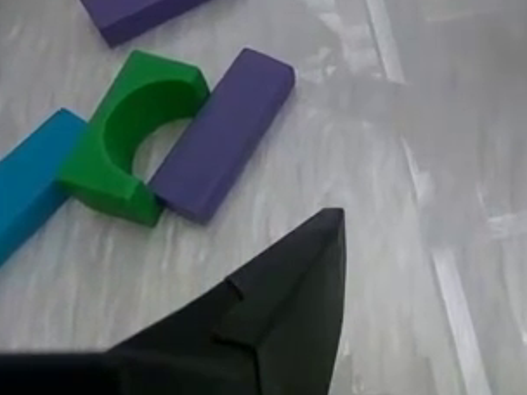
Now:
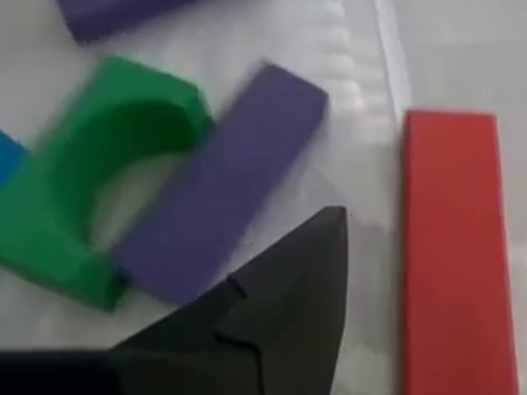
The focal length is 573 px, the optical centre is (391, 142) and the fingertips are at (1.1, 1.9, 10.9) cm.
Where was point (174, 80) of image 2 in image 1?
[183, 65]
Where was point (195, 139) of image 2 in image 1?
[200, 107]
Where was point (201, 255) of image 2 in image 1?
[212, 185]
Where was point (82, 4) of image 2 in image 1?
[107, 15]
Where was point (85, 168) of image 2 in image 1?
[127, 131]
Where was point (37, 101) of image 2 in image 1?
[86, 86]
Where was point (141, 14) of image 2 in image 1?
[154, 20]
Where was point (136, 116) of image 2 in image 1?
[158, 92]
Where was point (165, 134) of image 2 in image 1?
[180, 103]
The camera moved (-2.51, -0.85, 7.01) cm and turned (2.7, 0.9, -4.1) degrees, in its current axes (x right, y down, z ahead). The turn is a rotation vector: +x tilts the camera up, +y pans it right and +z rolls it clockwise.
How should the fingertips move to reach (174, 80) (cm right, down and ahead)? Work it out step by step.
In image 1: (183, 65)
Lens distortion: small
With the camera's turn undone = (183, 65) rotated by (-2.7, -0.9, 4.1) degrees = (179, 77)
Shift in x = 179 - 174 = 5 px, too small to triangulate
Depth ≈ 16.0 cm
Right of the camera = (x - centre x) * depth / focal length = (174 - 391) * 16.0 / 573 = -6.1 cm
Down from the camera = (y - centre y) * depth / focal length = (80 - 142) * 16.0 / 573 = -1.7 cm
From the fingertips = (right, down, depth) - fingertips = (-6.1, -1.7, 16.0) - (1.1, 1.9, 10.9) = (-7.2, -3.6, 5.1) cm
Between the fingers? no
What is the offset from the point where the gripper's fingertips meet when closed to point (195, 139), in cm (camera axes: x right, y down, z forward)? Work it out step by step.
In image 1: (200, 107)
Lens distortion: small
With the camera's turn undone = (200, 107) rotated by (-2.7, -0.9, 4.1) degrees = (192, 120)
Shift in y = 120 - 139 = -19 px
Pixels from centre = 120 - 142 = -22 px
Depth = (focal length * move down - pixels from centre * move ahead) / shift = (573 * (-0.85) - (-22) * 7.01) / (-19) = (-487.05 - (-154.22)) / (-19) = -332.83 / (-19) = 17.5 cm
Right of the camera = (x - centre x) * depth / focal length = (195 - 391) * 17.5 / 573 = -6.0 cm
Down from the camera = (y - centre y) * depth / focal length = (139 - 142) * 17.5 / 573 = -0.1 cm
From the fingertips = (right, down, depth) - fingertips = (-6.0, -0.1, 17.5) - (1.1, 1.9, 10.9) = (-7.1, -2.0, 6.6) cm
Between the fingers? no
